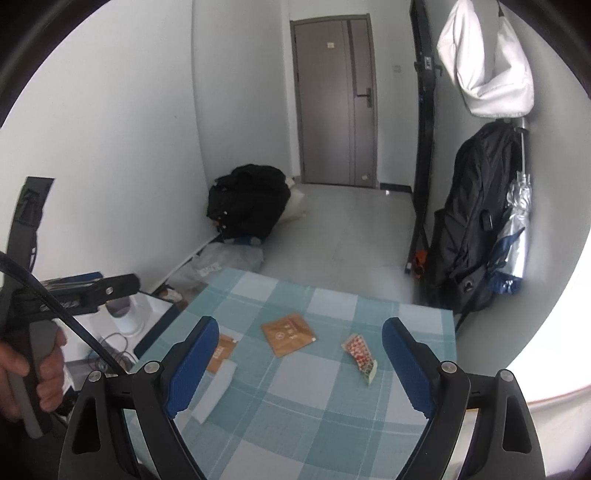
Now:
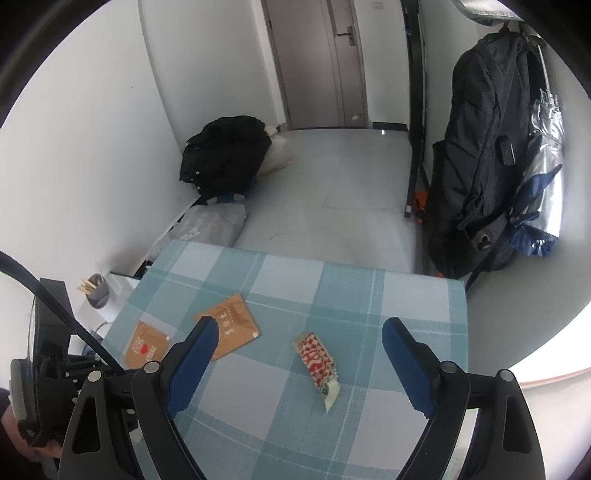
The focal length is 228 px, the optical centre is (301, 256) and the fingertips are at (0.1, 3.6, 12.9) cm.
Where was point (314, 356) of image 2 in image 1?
[358, 350]
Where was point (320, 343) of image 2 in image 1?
[363, 341]
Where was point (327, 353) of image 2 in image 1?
[367, 348]
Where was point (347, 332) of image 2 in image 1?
[377, 338]
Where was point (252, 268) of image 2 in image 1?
[305, 296]
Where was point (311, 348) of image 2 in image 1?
[357, 344]
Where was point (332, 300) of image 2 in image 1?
[365, 319]
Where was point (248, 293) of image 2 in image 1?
[304, 312]
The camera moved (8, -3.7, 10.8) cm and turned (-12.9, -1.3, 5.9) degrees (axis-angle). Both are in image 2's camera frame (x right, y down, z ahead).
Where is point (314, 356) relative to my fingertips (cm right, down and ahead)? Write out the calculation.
Match in image 1: (358, 350)
Lens distortion: small
Corrected for the turn = (358, 350) rotated by (12.9, 1.3, -5.9) degrees = (366, 289)
Parallax in y = 289 − 356 = -67 px
Pixels from centre = 289 − 256 = 33 px
Depth = (focal length × move down − pixels from centre × move ahead) / parallax = (228 × (-3.7) − 33 × 10.8) / (-67) = (-843.6 − 356.4) / (-67) = -1200 / (-67) = 17.9 cm
Right of the camera ≈ 1.1 cm
Down from the camera ≈ 8.4 cm
From the fingertips = (right, down, depth) − fingertips = (1.1, 8.4, 17.9) − (0.1, 3.6, 12.9) = (1.0, 4.8, 5.0) cm
Between the fingers? no
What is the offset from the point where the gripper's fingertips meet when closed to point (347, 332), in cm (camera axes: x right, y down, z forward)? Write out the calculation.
Match in image 1: (377, 338)
Lens distortion: too large to triangulate
Depth by eye ≈ 20.7 cm
Right of the camera ≈ 4.4 cm
Down from the camera ≈ 7.2 cm
From the fingertips = (right, down, depth) − fingertips = (4.4, 7.2, 20.7) − (0.1, 3.6, 12.9) = (4.3, 3.6, 7.8) cm
Between the fingers? no
